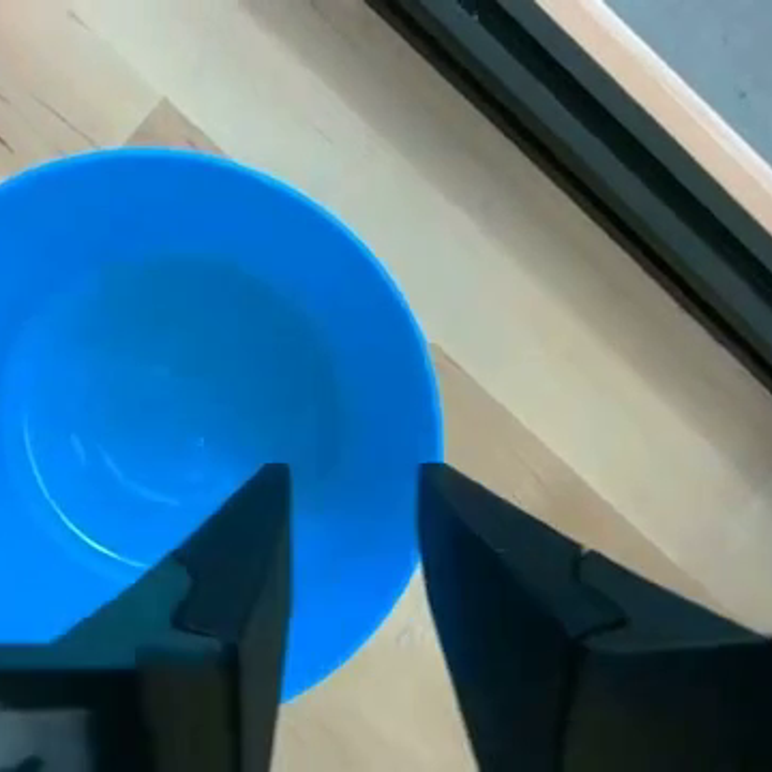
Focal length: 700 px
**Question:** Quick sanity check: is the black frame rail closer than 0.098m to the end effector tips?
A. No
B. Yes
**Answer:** A. No

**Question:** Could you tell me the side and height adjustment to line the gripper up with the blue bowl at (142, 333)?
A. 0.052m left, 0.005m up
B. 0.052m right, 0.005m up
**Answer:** A. 0.052m left, 0.005m up

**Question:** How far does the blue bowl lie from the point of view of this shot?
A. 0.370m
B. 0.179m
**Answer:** B. 0.179m

